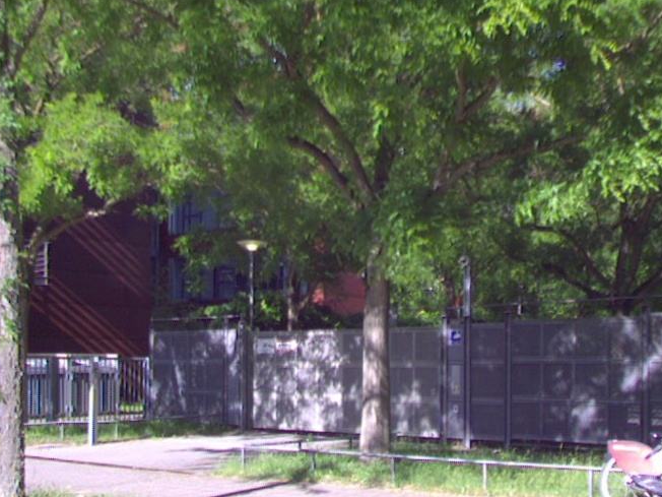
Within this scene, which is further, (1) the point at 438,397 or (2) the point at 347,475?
(1) the point at 438,397

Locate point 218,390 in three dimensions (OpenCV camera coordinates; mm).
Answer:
(-2495, 3076, 22255)

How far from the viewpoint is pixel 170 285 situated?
143 feet

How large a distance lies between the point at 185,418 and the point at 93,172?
7404 millimetres

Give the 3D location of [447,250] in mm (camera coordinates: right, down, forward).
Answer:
(1216, 34, 10650)

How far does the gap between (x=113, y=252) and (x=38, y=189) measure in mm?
19430

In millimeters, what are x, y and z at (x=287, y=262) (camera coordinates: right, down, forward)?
(-1044, 357, 24415)

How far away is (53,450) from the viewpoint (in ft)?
58.0

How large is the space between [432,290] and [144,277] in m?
11.8

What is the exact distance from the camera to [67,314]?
3339 cm

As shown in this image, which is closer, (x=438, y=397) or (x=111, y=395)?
(x=438, y=397)

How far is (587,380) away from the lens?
654 inches

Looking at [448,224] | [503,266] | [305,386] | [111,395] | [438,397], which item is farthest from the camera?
[503,266]

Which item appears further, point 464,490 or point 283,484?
point 283,484

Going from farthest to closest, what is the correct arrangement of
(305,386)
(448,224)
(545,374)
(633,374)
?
(305,386) > (545,374) > (633,374) > (448,224)

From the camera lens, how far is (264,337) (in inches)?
858

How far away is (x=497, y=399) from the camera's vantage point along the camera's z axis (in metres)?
17.7

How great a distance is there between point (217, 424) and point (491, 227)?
8.21m

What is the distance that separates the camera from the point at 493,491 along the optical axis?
1096 cm

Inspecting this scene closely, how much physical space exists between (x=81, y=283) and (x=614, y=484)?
87.1ft

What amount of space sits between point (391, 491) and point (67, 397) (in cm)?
1718

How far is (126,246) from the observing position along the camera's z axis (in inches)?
1394

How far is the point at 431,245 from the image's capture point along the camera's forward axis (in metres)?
10.8
